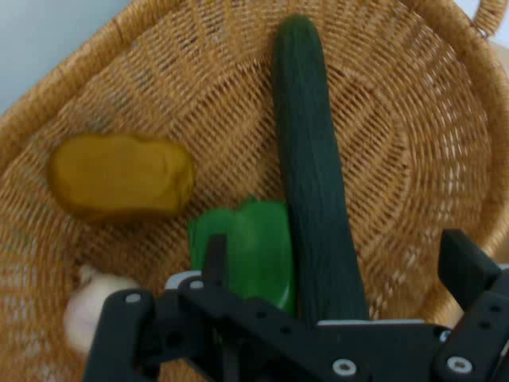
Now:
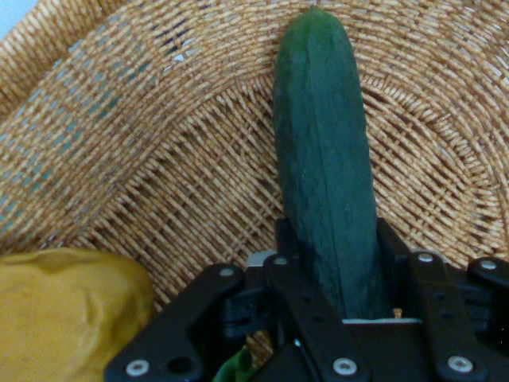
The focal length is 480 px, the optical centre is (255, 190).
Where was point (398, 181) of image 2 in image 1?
[348, 123]
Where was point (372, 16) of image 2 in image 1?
[337, 21]
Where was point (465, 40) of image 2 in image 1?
[391, 38]
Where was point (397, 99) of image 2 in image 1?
[350, 74]
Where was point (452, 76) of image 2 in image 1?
[384, 61]
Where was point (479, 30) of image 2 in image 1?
[399, 32]
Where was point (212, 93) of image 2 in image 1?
[234, 62]
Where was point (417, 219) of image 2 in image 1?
[359, 146]
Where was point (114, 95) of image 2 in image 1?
[174, 55]
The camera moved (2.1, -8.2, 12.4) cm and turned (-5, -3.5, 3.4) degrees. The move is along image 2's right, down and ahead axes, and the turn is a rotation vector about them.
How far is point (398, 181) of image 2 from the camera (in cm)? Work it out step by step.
In image 1: (348, 123)
Lens distortion: small
Corrected for the turn = (348, 123) rotated by (5, 3.5, -3.4) degrees = (375, 72)
Disparity in y = 72 - 181 = -109 px
Pixels from centre = 72 - 190 = -118 px
Depth = (focal length · move down - pixels from centre · move ahead) / disparity = (480 · (-8.2) - (-118) · 12.4) / (-109) = (-3936 - (-1463.2)) / (-109) = -2472.8 / (-109) = 22.7 cm
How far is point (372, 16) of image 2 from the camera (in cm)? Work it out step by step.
In image 1: (337, 21)
Lens distortion: small
Corrected for the turn = (337, 21) rotated by (5, 3.5, -3.4) degrees = (359, -36)
Disparity in y = -36 - 16 = -52 px
Pixels from centre = -36 - 190 = -226 px
Depth = (focal length · move down - pixels from centre · move ahead) / disparity = (480 · (-8.2) - (-226) · 12.4) / (-52) = (-3936 - (-2802.4)) / (-52) = -1133.6 / (-52) = 21.8 cm
